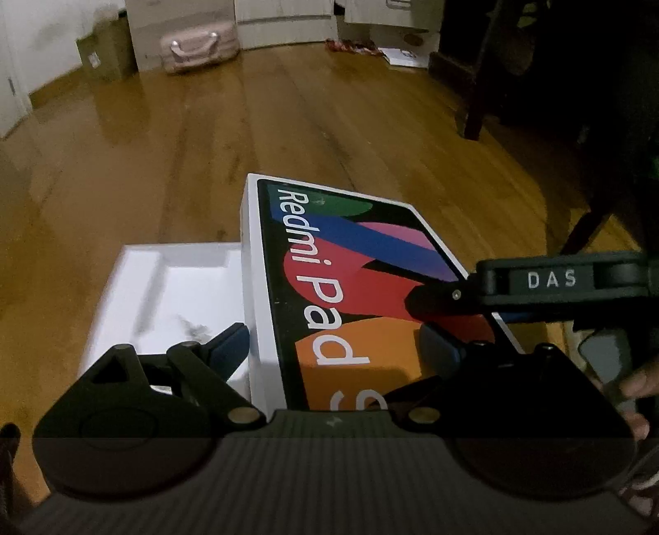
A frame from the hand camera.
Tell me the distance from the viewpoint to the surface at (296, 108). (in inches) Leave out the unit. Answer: 22.1
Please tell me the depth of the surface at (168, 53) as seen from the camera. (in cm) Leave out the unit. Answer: 70.2
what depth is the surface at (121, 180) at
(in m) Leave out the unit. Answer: 0.409
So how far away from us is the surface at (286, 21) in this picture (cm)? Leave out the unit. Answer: 85.0
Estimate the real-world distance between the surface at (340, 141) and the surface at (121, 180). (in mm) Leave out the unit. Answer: 379
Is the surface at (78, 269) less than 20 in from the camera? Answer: Yep.
